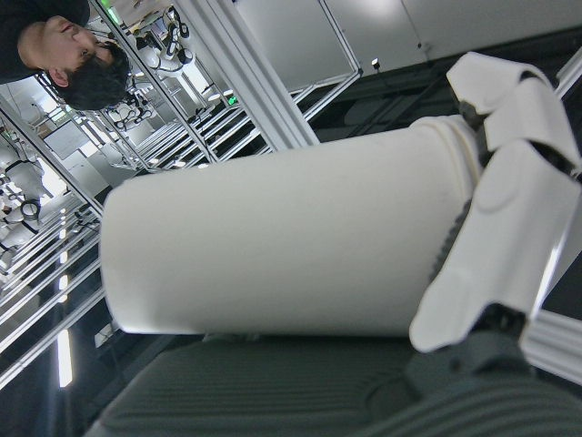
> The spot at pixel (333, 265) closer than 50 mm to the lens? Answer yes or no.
no
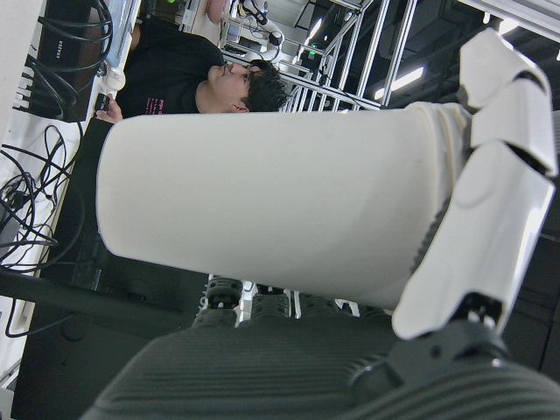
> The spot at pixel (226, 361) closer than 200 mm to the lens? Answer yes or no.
yes
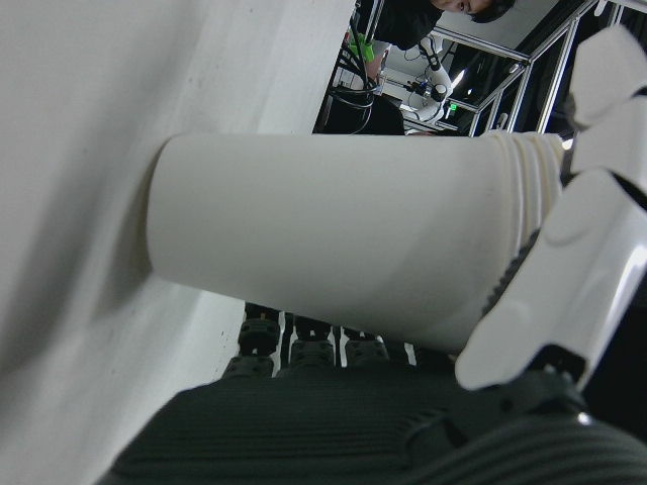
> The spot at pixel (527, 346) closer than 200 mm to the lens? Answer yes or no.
yes
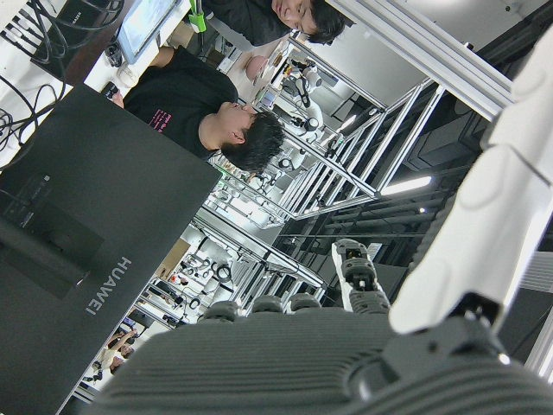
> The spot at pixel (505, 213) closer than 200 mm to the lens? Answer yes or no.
yes
